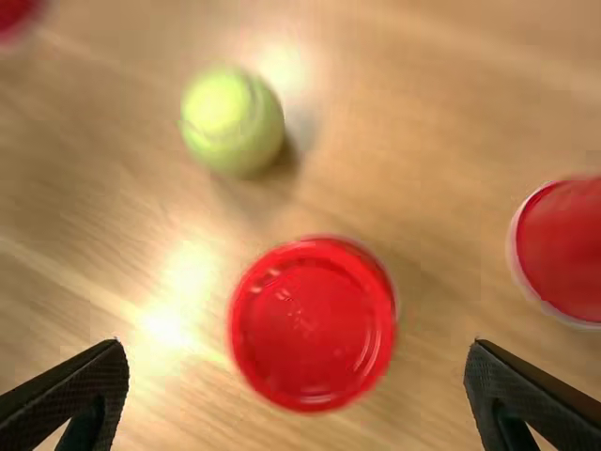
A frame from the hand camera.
Measured point to point, the inverted red cup seen at 312,324 and the uncovered ball seen at 233,119 are 0.124 meters apart.
The inverted red cup seen at 312,324 is at a depth of 0.129 meters.
Given the uncovered ball seen at 233,119 and the spot at pixel 281,37, the farther one from the lens is the spot at pixel 281,37.
The distance between the lens and the spot at pixel 276,105 is 0.220 meters.
The camera depth at the spot at pixel 520,212 is 0.235 meters.
Taking depth into account, the spot at pixel 281,37 and the spot at pixel 133,368 are 0.264 meters apart.
Relative to the camera, the spot at pixel 563,349 sits at a depth of 0.222 meters.
Looking through the camera, the spot at pixel 89,196 is about 0.274 meters away.
